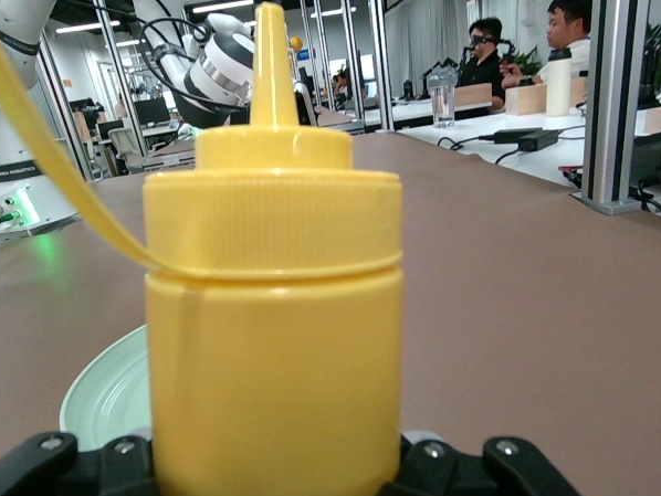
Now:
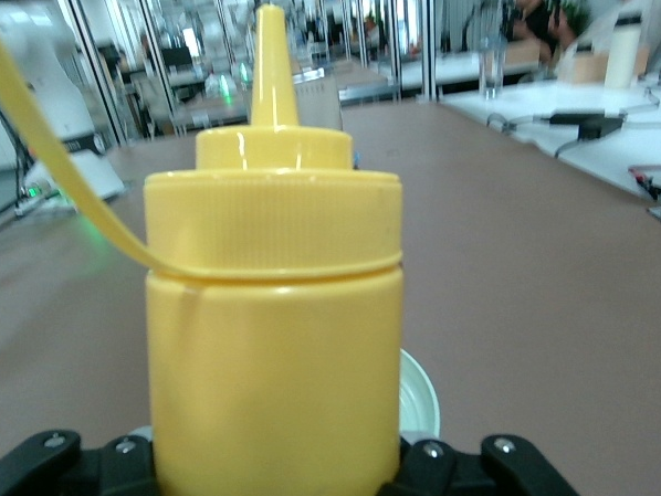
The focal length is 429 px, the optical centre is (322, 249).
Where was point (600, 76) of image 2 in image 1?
[542, 106]
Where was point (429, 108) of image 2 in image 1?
[388, 136]
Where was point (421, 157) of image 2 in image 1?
hidden
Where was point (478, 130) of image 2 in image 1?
[429, 150]
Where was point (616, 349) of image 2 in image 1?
[529, 297]
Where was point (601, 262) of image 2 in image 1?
[525, 235]
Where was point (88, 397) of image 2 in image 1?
[0, 378]
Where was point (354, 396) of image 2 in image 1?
moved
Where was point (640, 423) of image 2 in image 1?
[543, 350]
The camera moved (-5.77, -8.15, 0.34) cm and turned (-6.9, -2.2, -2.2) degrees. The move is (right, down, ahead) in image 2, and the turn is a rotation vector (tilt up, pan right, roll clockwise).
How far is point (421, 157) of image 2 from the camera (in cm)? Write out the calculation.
In image 1: hidden, so can't triangulate
Estimated depth ≈ 92.7 cm
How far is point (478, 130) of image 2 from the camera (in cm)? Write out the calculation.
In image 1: (429, 150)
Lens distortion: small
With the camera's turn undone = (429, 150) rotated by (6.9, 2.2, 2.2) degrees = (456, 97)
Shift in y = 97 - 130 = -33 px
Pixels from centre = 97 - 249 = -152 px
Depth = (focal length × move down - pixels from centre × move ahead) / shift = (429 × (-8.15) - (-152) × 0.34) / (-33) = (-3496.35 - (-51.68)) / (-33) = -3444.67 / (-33) = 104.4 cm
